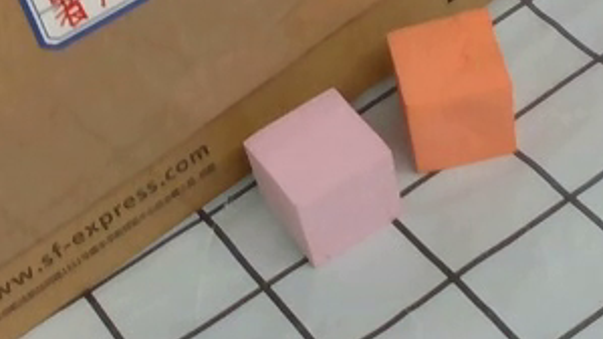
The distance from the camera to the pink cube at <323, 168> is 38.3 cm.
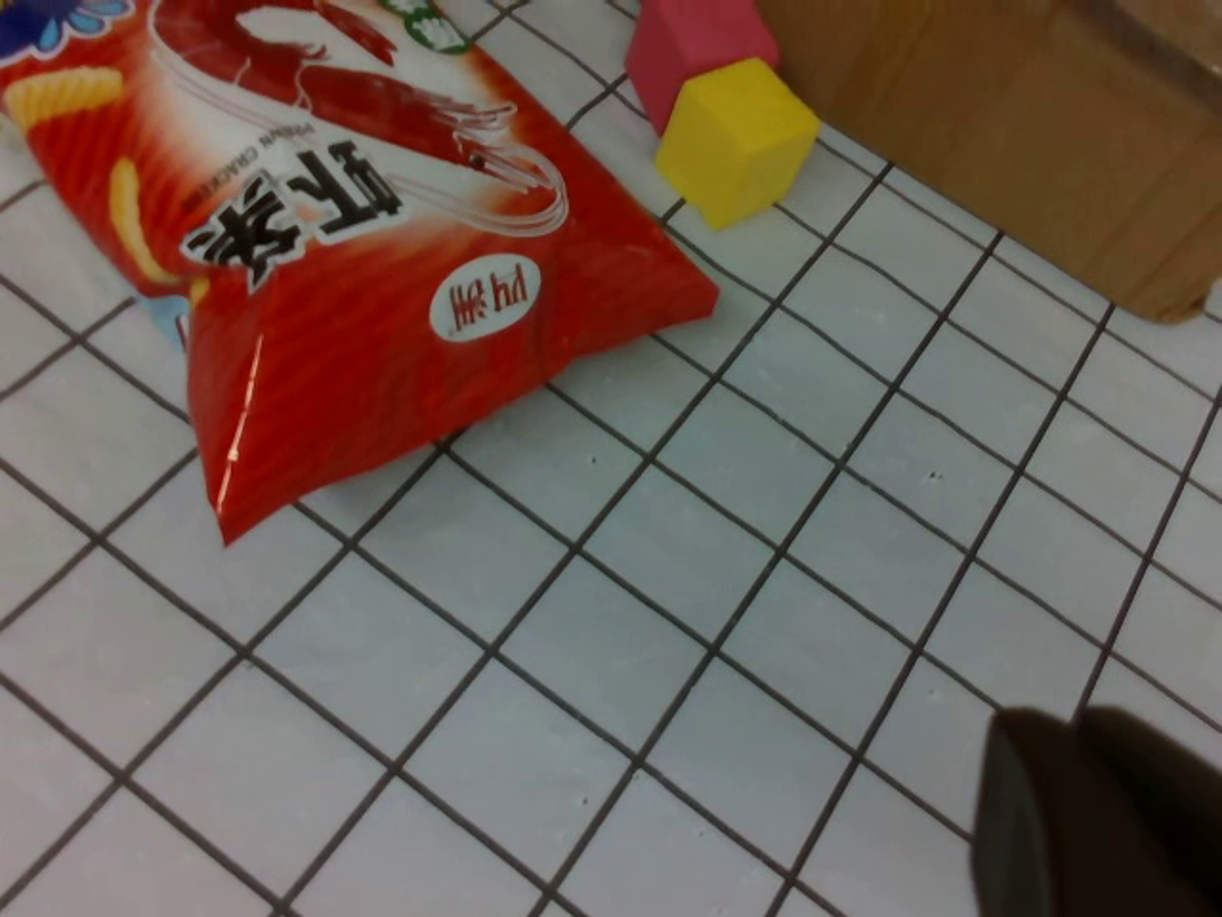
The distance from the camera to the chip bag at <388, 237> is 27.4 cm.
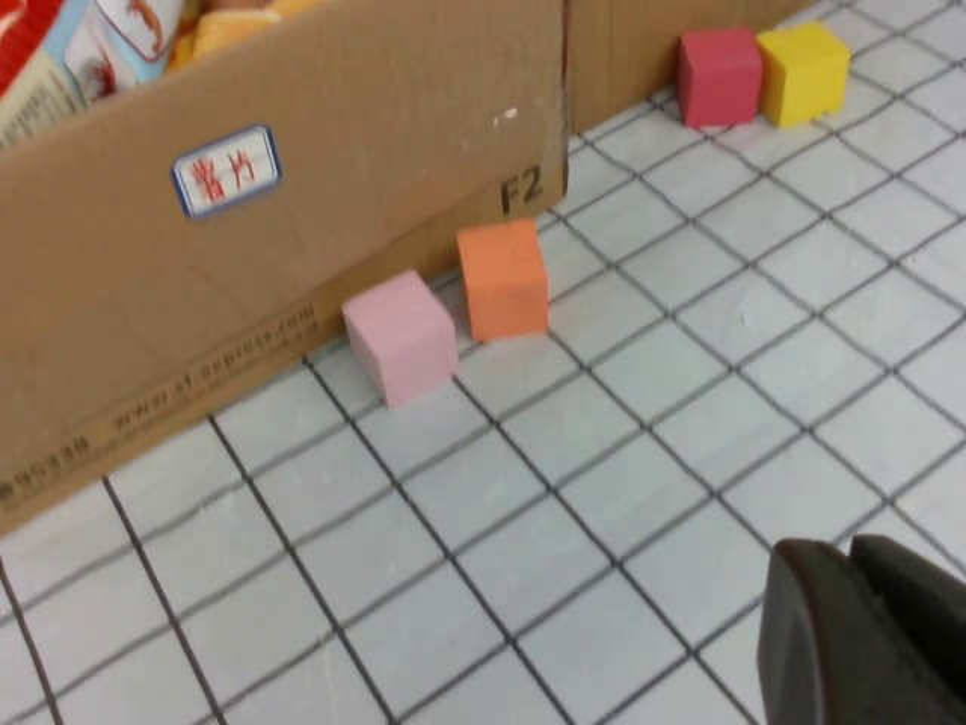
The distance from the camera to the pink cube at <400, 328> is 37.4 cm.
